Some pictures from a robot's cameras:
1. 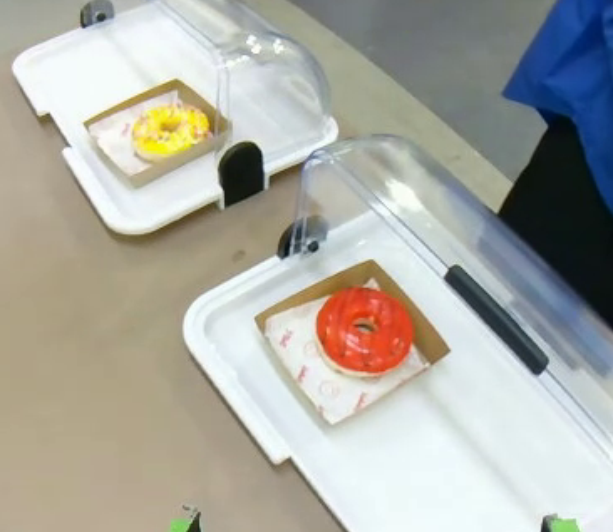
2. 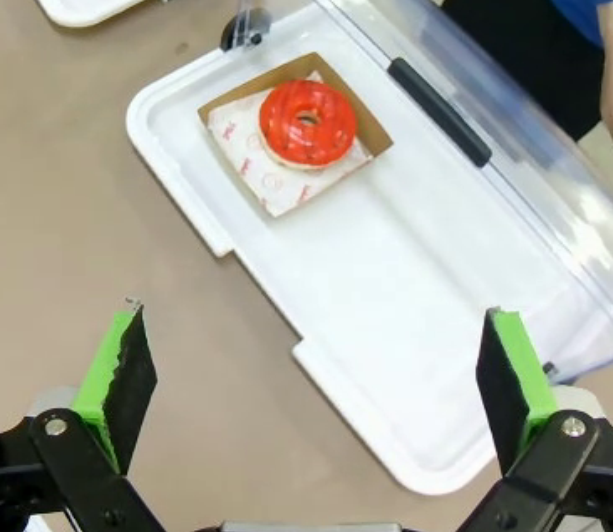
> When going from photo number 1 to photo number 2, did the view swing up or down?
down
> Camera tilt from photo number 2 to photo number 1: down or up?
up
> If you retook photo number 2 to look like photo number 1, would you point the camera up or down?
up
